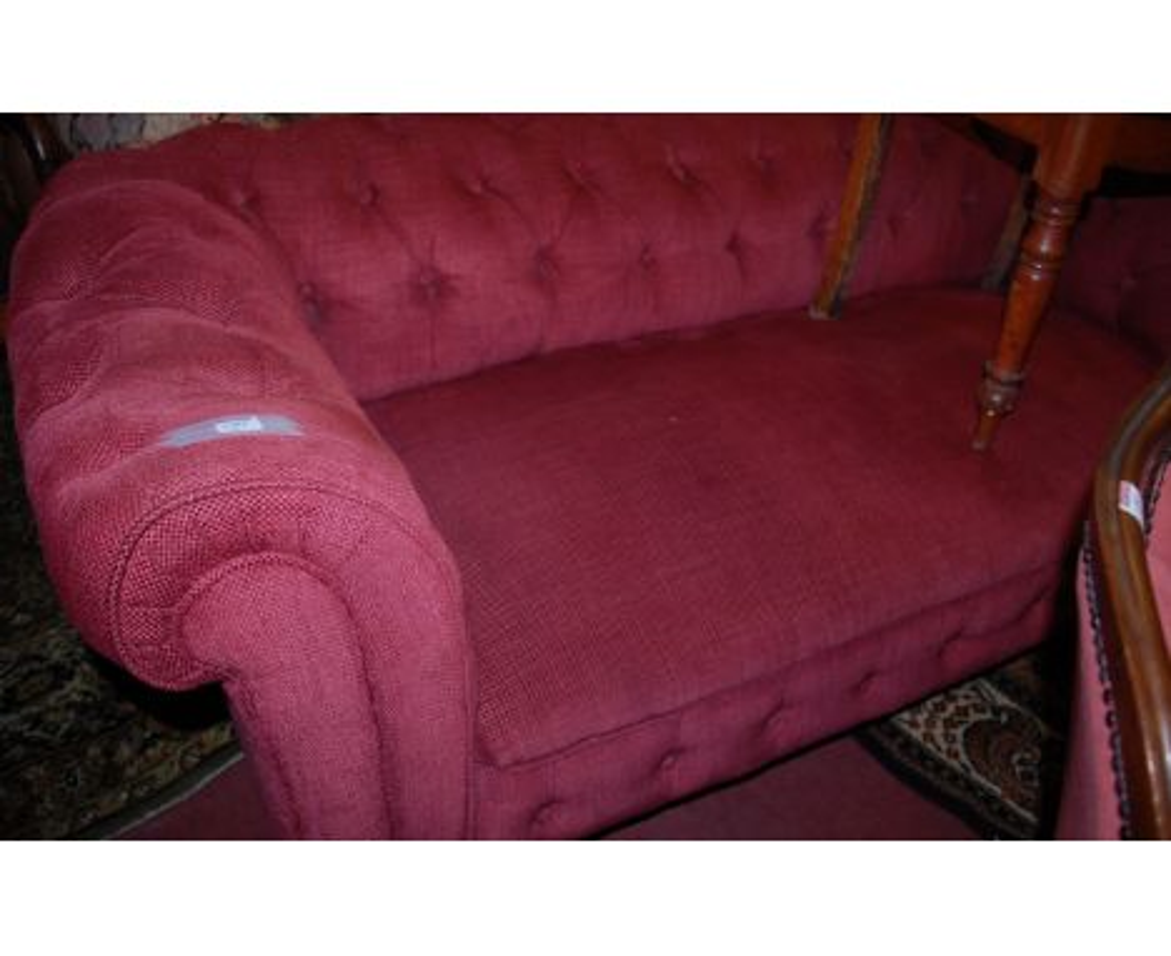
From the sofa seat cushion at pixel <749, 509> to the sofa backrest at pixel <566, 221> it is 1.9ft.
